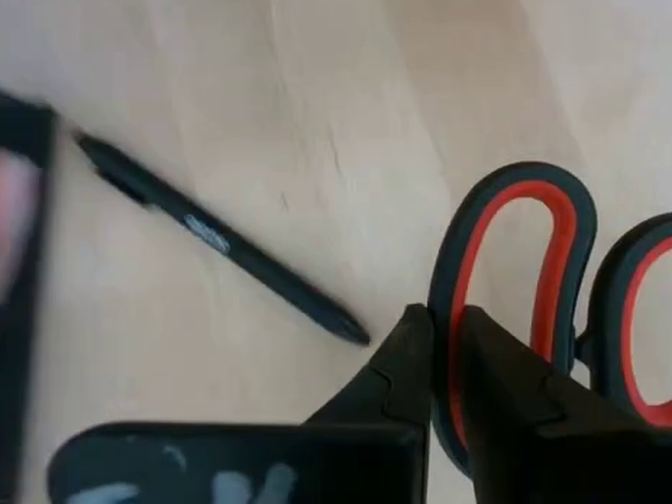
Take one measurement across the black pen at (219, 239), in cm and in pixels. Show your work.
Actual size ≈ 13.4 cm
Edges: (75, 139), (367, 343)
Apparent size = √((367 - 75)² + (343 - 139)²) = 356 px
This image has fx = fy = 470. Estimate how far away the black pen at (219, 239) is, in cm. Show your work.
Distance = focal length × actual size / apparent size = 470 × 13.4 / 356 = 17.7 cm
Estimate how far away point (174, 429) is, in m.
0.035
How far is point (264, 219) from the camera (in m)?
0.172
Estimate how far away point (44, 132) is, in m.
0.187
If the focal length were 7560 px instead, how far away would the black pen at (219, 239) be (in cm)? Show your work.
Distance = focal length × actual size / apparent size = 7560 × 13.4 / 356 = 284.6 cm
